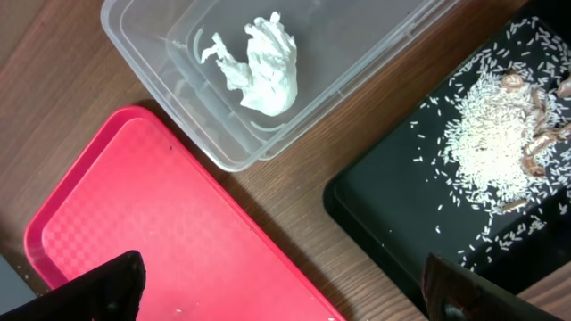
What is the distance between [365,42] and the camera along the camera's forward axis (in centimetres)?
29.6

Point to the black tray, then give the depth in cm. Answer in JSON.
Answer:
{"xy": [402, 205], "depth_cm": 30.7}

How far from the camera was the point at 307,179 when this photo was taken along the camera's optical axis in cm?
32.6

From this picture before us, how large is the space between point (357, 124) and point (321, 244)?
0.141 metres

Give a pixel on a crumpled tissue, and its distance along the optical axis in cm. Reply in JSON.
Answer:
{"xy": [259, 61], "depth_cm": 28.6}

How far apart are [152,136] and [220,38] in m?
0.147

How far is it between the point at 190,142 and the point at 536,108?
0.356m

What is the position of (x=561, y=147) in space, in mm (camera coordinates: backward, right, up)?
(-268, 260, 11)

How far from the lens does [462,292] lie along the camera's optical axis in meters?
0.074

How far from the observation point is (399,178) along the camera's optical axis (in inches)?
11.98

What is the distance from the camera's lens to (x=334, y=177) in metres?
0.319

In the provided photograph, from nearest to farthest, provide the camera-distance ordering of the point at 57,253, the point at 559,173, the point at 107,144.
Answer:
the point at 559,173
the point at 107,144
the point at 57,253

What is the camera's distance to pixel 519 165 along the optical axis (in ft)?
0.906

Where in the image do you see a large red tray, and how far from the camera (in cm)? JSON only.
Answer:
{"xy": [161, 222], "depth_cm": 37.1}

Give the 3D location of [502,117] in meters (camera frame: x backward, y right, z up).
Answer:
(-0.274, 0.210, 0.040)

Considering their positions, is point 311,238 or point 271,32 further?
point 311,238

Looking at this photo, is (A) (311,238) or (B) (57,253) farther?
(B) (57,253)

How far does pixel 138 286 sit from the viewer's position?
0.301ft

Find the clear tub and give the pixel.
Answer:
[178, 80]

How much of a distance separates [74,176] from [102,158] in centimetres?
4.8

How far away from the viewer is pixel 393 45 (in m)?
0.291
